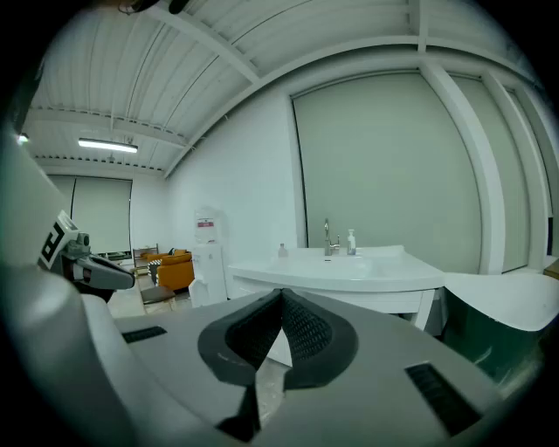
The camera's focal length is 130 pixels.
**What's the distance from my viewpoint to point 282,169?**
About 114.2 centimetres.

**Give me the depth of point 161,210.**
Approximately 305.8 centimetres.

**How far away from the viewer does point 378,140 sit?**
86.2 centimetres, roughly.

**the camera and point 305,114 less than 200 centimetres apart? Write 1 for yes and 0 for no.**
1

